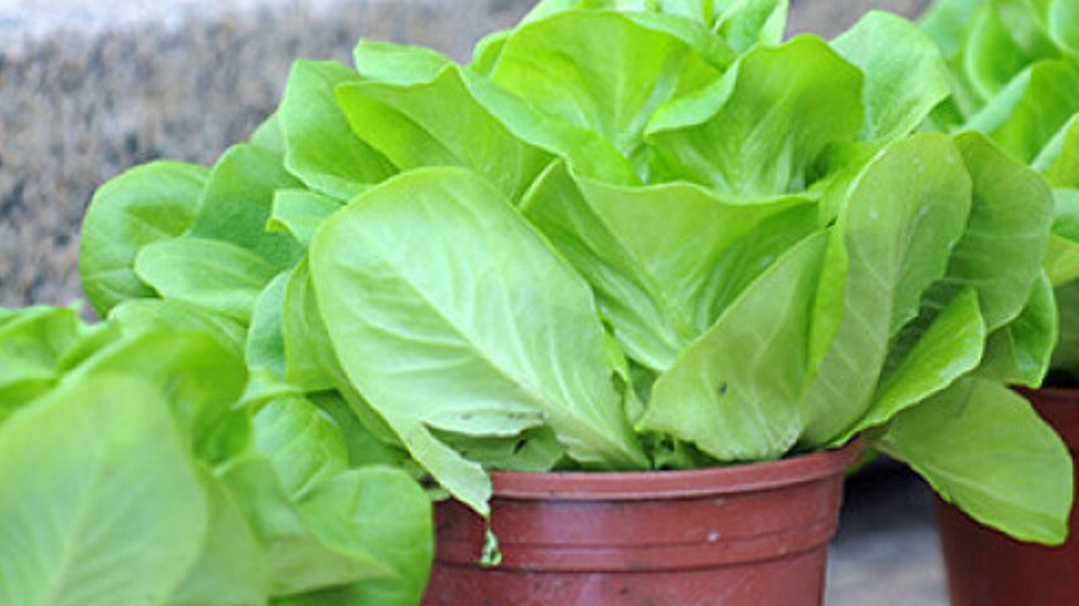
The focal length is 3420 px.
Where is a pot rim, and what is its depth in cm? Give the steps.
Position in the image: (679, 478)
Edges: (491, 491), (863, 451)
Size in pixels = √((863 - 491)² + (491 - 451)²) = 374 px
Real size ≈ 9.4 cm
Distance from the camera = focal length × real size / size in pixels = 3420 × 9.4 / 374 = 86.0 cm
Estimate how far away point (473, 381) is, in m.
0.855
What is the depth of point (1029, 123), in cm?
101.2
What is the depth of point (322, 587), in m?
0.809
